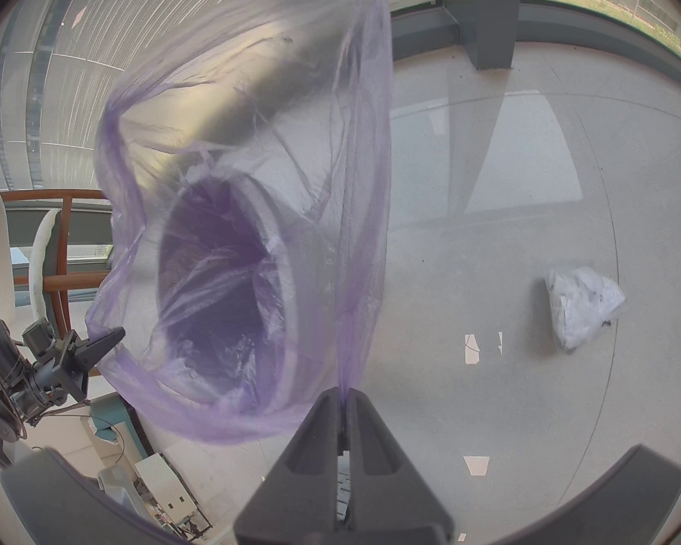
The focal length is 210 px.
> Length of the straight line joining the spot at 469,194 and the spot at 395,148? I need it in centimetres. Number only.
13.5
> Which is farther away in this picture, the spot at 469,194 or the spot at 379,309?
spot at 379,309
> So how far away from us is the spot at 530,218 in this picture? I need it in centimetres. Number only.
22.6
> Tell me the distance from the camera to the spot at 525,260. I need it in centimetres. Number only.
23.3
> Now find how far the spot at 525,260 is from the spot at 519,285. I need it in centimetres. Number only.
3.4
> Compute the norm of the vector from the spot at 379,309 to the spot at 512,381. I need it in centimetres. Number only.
23.6
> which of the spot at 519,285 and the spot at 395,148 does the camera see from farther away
spot at 395,148
